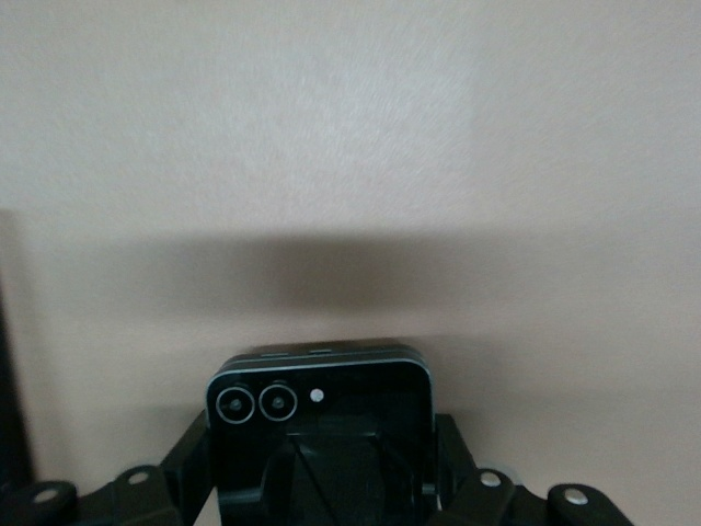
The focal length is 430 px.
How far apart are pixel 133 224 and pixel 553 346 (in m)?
0.165

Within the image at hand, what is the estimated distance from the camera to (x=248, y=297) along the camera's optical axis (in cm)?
15.8

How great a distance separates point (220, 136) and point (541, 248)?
0.123 meters

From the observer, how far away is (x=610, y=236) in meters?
0.157

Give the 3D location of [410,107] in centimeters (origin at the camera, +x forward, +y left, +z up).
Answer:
(14.8, -2.0, 5.6)

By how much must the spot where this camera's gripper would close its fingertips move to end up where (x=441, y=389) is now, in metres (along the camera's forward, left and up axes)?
(0.002, -0.045, 0.015)

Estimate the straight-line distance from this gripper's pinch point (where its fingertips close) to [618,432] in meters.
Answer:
0.118

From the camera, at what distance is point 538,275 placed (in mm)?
159

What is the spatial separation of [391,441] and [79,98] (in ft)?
0.512

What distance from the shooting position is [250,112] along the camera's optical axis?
0.483 ft

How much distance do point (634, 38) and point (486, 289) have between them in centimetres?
10.0

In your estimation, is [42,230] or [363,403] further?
[42,230]

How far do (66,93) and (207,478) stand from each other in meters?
0.139

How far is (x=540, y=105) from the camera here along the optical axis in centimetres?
14.9

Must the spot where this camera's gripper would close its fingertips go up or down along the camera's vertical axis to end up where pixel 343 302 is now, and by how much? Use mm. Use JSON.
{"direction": "up", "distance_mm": 49}

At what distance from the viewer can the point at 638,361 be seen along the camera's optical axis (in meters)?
0.165

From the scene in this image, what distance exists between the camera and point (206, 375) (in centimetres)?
16.3

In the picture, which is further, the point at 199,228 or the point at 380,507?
the point at 199,228

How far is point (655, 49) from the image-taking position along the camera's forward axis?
0.480 feet

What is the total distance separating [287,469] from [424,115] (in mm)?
126

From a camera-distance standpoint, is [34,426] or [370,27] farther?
[34,426]

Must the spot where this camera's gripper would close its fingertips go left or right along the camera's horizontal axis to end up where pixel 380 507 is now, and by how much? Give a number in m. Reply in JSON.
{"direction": "right", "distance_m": 0.019}

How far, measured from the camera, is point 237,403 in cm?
13.1

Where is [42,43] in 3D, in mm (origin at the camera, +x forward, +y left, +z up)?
(142, 105, 76)

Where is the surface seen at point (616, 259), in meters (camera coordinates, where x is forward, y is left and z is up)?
(0.158, -0.099, 0.003)
